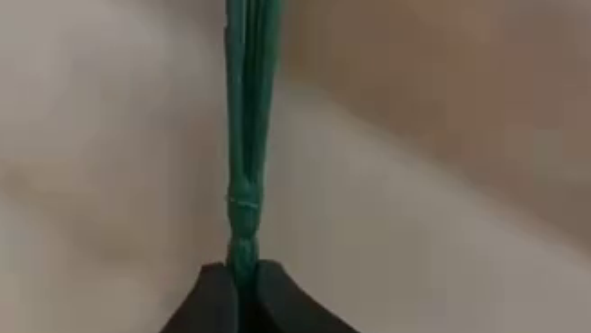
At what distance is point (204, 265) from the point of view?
0.11 metres

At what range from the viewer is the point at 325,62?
0.11m

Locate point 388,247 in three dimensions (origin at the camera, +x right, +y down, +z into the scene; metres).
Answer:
(0.017, 0.016, 0.115)

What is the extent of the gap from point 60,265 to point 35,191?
0.02 m

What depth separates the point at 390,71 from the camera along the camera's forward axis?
0.11 metres

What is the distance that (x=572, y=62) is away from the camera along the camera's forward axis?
106 mm

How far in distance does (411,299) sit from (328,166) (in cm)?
3.1

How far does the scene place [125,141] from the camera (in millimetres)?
112

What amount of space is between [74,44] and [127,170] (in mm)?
26

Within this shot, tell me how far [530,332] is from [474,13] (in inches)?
2.38

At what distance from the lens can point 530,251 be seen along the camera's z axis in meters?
0.11

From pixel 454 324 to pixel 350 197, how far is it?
33 millimetres

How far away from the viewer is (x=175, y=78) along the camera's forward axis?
0.356ft

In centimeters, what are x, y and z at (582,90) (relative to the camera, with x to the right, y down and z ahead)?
(4.7, -1.2, 10.7)

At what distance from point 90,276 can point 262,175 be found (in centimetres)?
4.6

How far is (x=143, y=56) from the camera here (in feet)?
0.35

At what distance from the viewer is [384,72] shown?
107mm

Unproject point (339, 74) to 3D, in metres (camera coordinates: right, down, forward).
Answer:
(0.007, -0.016, 0.108)
